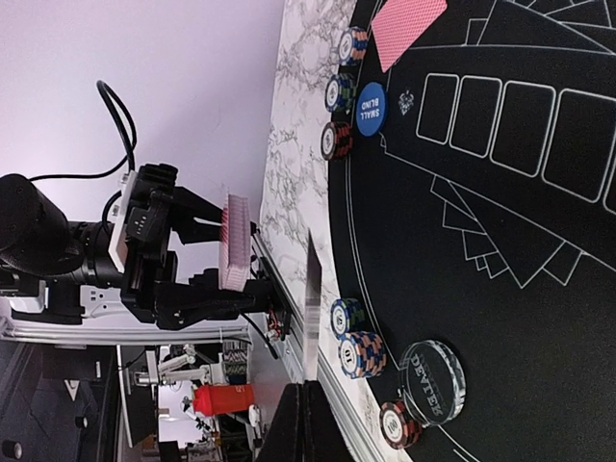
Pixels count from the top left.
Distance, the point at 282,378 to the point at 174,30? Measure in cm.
70.5 centimetres
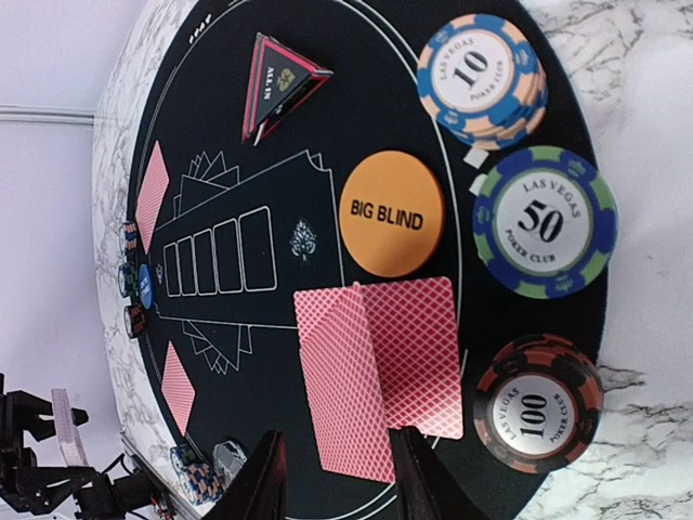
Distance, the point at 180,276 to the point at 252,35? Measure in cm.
19.9 centimetres
